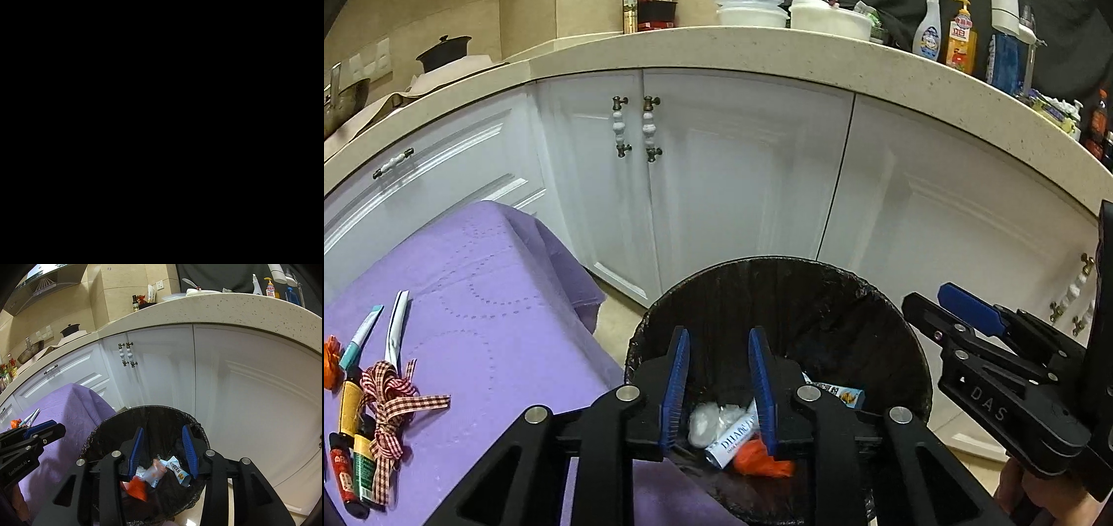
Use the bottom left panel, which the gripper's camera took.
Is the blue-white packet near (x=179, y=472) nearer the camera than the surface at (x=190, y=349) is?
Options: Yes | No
Yes
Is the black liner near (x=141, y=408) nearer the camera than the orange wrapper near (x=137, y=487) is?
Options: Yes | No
No
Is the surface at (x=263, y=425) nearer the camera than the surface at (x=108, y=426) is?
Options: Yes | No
Yes
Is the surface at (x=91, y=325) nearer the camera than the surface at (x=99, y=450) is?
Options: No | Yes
No
